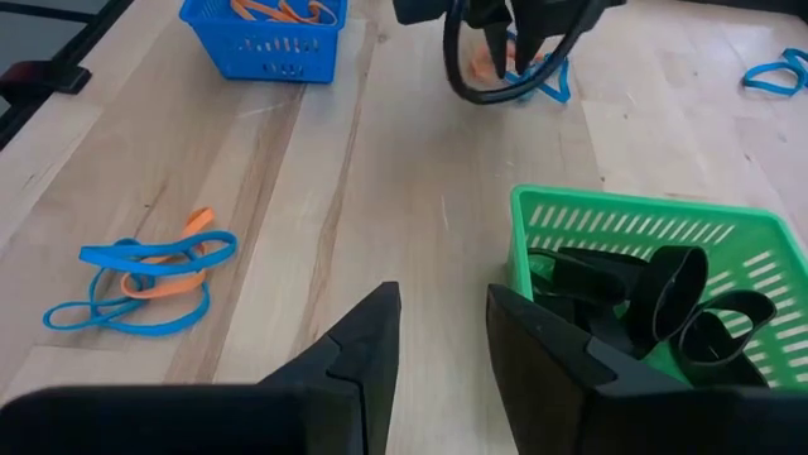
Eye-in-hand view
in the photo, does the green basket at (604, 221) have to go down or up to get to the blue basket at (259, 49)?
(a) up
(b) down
a
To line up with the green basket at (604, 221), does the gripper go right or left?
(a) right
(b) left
a
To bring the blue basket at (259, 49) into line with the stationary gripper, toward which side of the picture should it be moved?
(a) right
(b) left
a
